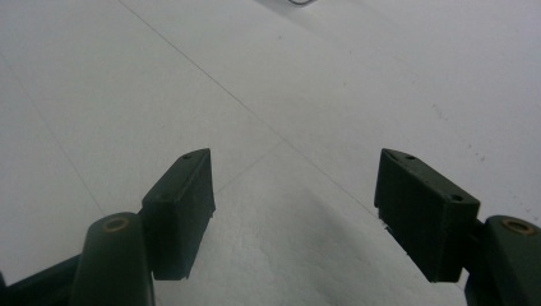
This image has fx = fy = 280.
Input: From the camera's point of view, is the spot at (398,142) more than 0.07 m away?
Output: Yes.
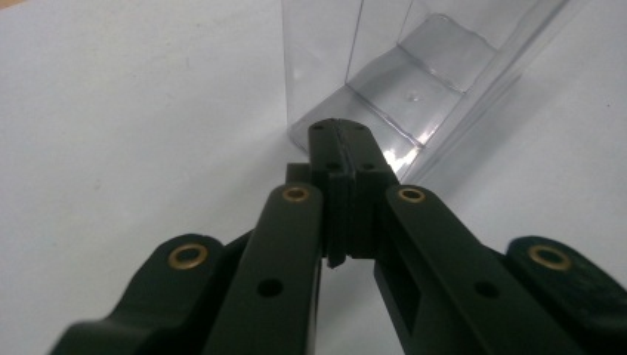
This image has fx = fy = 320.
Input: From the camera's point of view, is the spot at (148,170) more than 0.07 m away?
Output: Yes.
